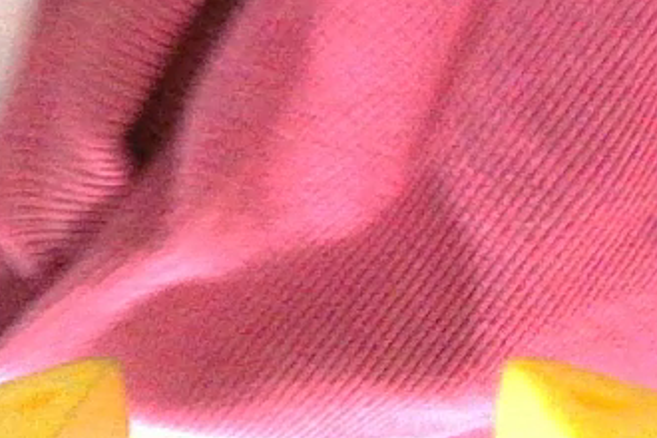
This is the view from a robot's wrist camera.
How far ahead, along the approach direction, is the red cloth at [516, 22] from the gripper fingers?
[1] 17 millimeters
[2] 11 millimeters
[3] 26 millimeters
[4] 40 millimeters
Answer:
4
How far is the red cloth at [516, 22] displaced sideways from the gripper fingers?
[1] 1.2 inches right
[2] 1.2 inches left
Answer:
1
